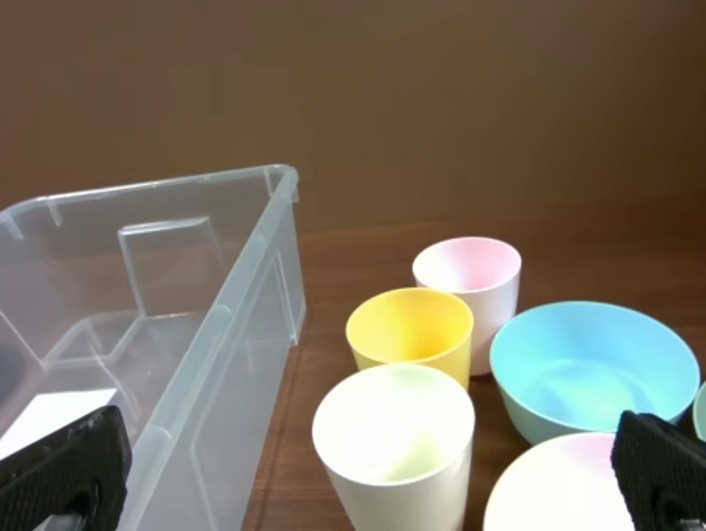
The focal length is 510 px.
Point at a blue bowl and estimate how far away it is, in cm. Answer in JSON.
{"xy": [589, 360], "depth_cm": 36.4}
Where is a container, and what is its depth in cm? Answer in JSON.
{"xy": [126, 286], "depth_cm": 49.8}
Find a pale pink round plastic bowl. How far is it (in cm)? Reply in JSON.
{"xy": [554, 492], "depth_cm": 25.8}
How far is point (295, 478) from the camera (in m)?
0.317
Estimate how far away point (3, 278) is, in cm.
41.5
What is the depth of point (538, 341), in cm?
36.1
